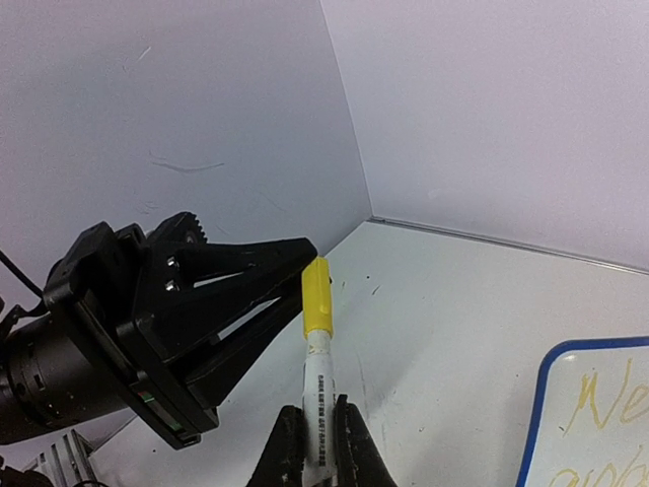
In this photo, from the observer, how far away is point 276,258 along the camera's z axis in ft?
0.490

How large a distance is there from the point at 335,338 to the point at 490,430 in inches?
10.20

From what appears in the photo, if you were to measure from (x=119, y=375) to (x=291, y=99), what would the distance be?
57.6 centimetres

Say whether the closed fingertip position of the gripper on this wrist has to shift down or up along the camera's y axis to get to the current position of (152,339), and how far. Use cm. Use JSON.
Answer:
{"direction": "up", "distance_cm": 1.7}

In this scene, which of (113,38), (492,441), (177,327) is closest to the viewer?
(177,327)

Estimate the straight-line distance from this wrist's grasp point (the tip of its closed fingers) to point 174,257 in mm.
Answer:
98

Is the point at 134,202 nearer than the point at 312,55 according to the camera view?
Yes

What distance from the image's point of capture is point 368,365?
0.440 metres

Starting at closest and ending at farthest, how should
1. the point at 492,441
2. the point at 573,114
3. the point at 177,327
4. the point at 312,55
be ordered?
1. the point at 177,327
2. the point at 492,441
3. the point at 573,114
4. the point at 312,55

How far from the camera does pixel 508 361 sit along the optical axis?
1.225 ft

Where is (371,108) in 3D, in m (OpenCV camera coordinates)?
(0.111, -0.274, 0.663)

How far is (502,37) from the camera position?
0.416 meters

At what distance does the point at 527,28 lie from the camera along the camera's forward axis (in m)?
0.381

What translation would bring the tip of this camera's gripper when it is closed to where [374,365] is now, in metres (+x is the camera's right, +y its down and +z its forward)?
(0.074, 0.109, 0.344)

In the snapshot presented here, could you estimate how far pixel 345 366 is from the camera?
0.450 m

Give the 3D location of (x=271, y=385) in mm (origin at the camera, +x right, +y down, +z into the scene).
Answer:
(-63, 194, 453)

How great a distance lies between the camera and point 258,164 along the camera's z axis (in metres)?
0.572

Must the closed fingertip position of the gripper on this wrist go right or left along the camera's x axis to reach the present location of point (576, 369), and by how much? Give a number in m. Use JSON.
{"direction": "right", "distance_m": 0.152}

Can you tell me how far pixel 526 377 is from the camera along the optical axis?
344 mm

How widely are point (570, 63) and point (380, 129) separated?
0.393m

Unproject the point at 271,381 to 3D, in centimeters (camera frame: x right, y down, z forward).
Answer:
(-6.3, 19.1, 45.7)

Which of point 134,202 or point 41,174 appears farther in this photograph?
point 134,202

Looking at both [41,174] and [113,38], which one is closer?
[41,174]

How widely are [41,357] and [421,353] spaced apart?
0.420 meters

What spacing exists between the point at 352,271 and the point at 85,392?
541 mm

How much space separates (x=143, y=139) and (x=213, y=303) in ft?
1.298

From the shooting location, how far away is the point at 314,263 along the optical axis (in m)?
0.150
